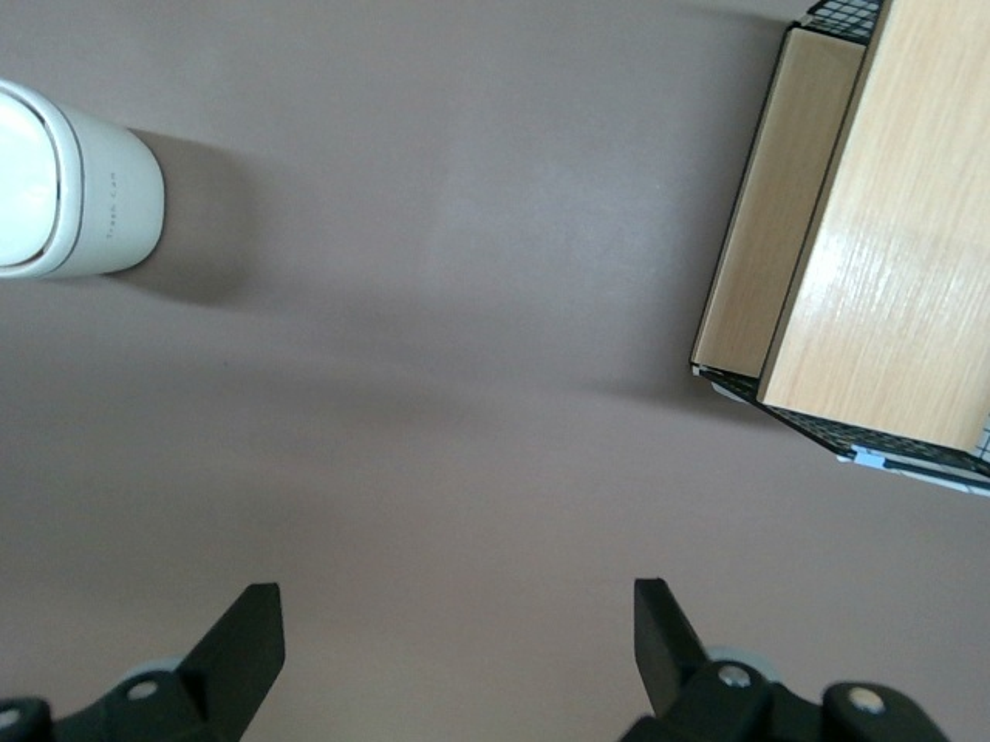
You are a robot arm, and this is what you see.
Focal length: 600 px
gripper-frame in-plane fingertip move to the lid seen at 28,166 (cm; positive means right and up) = -30.1, 15.7
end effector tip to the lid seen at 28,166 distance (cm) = 42.3
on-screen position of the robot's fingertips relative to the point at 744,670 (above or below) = above
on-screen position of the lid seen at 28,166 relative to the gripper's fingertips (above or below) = above
